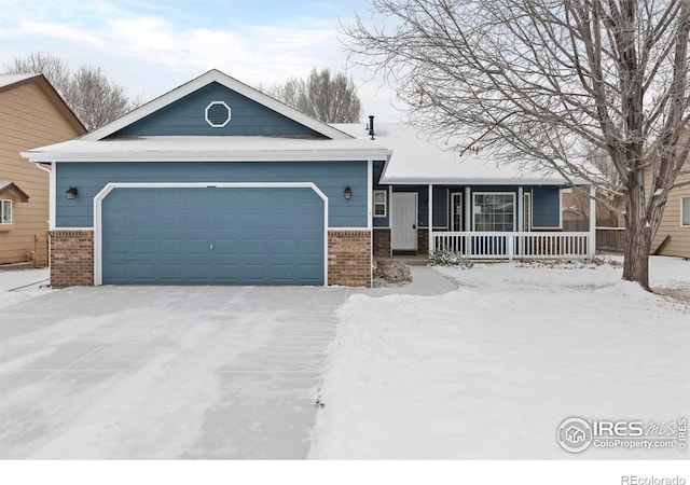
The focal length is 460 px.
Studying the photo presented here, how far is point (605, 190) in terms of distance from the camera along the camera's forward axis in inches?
402

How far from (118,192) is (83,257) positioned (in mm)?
1662

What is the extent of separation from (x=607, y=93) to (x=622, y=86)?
0.46m

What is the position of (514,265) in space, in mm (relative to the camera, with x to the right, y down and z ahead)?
(5466, 746, 14930)

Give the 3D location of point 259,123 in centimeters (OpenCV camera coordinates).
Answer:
(-209, -291, 1131)

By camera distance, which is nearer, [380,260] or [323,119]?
[380,260]

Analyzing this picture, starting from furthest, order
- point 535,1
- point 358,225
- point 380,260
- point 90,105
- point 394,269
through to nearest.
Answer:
1. point 90,105
2. point 380,260
3. point 394,269
4. point 358,225
5. point 535,1

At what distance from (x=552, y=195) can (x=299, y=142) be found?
36.7ft

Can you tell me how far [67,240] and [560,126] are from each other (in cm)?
1102

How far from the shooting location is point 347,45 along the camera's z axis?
31.6 feet

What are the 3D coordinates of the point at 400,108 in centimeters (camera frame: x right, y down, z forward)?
(122, -295, 1019)

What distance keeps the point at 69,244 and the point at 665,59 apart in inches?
522

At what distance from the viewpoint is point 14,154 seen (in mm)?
15539

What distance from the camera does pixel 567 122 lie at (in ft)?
30.4

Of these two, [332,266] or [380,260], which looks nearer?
[332,266]

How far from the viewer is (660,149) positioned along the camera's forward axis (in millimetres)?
9422

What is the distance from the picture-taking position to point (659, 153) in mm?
9195

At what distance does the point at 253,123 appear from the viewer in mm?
11312

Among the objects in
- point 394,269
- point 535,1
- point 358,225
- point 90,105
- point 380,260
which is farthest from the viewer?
point 90,105

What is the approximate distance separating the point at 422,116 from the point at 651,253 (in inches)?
570

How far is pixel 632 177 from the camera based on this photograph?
993 cm

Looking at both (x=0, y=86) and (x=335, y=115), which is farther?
(x=335, y=115)

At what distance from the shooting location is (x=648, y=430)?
341 cm
